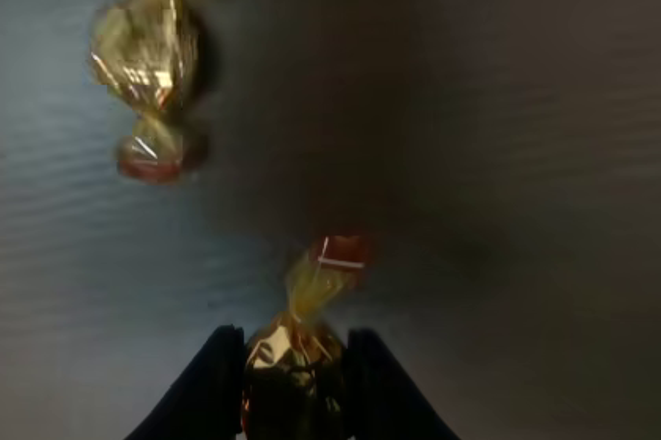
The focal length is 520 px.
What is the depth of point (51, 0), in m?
0.12
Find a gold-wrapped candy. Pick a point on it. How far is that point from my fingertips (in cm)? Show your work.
Where the fingertips would meet: pixel (307, 329), depth: about 9.9 cm
Gold-wrapped candy: pixel (293, 379), depth: about 8.2 cm
Forward = object depth - fingertip depth = 8.2 - 9.9 = -1.7 cm
Right of the fingertips: about -0.2 cm
Down from the fingertips: about 0.3 cm
Distance = sqrt(forward^2 + right^2 + down^2) = sqrt((-1.7)^2 + (-0.2)^2 + 0.3^2) = 1.7 cm
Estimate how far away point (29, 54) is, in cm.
11.7
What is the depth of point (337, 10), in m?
0.12
